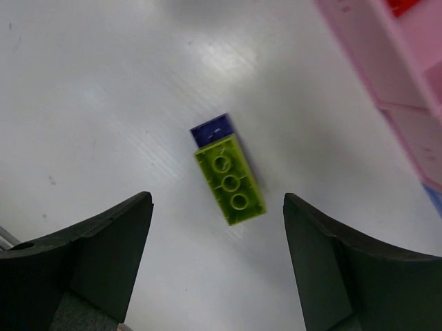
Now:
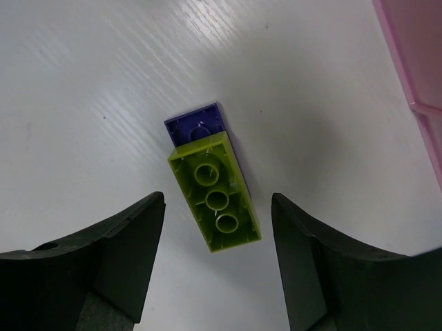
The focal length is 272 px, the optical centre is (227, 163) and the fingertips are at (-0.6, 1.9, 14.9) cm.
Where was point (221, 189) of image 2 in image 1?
[233, 174]
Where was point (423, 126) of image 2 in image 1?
[386, 119]
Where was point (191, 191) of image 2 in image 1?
[212, 178]
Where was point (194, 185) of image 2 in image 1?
[213, 175]
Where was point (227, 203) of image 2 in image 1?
[238, 185]
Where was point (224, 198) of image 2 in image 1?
[235, 181]
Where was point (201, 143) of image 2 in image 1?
[216, 142]
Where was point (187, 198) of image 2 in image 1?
[208, 182]
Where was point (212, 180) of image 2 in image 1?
[225, 168]
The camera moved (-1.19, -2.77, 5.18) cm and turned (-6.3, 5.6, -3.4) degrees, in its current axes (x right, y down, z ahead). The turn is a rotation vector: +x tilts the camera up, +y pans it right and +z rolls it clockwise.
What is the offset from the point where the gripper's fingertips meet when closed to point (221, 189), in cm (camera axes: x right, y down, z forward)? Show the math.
Match in image 1: (233, 174)
Lens distortion: small
With the camera's turn undone = (233, 174) rotated by (6.3, -5.6, 3.4) degrees = (207, 144)
Shift in y = 144 - 189 = -45 px
Pixels from centre = 144 - 163 = -19 px
Depth = (focal length * move down - pixels from centre * move ahead) / shift = (272 * (-2.77) - (-19) * 5.18) / (-45) = (-753.44 - (-98.42)) / (-45) = -655.02 / (-45) = 14.6 cm
Right of the camera = (x - centre x) * depth / focal length = (221 - 227) * 14.6 / 272 = -0.3 cm
Down from the camera = (y - centre y) * depth / focal length = (189 - 163) * 14.6 / 272 = 1.4 cm
Offset = (right, down, depth) - fingertips = (-0.3, 1.4, 14.6) - (-0.6, 1.9, 14.9) = (0.3, -0.5, -0.3) cm
If I closed now, would that point be between the fingertips? yes
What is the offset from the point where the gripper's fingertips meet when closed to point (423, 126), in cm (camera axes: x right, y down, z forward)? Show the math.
Match in image 1: (386, 119)
Lens distortion: small
With the camera's turn undone = (386, 119) rotated by (6.3, -5.6, 3.4) degrees = (358, 99)
Shift in x = 358 - 423 = -65 px
Pixels from centre = 358 - 227 = 131 px
Depth = (focal length * move right - pixels from centre * move ahead) / shift = (272 * (-1.19) - 131 * 5.18) / (-65) = (-323.68 - 678.58) / (-65) = -1002.26 / (-65) = 15.4 cm
Right of the camera ≈ 11.3 cm
Down from the camera ≈ -2.1 cm
Offset = (right, down, depth) - fingertips = (11.3, -2.1, 15.4) - (-0.6, 1.9, 14.9) = (11.9, -4.0, 0.5) cm
If I closed now, would that point be between the fingertips? no
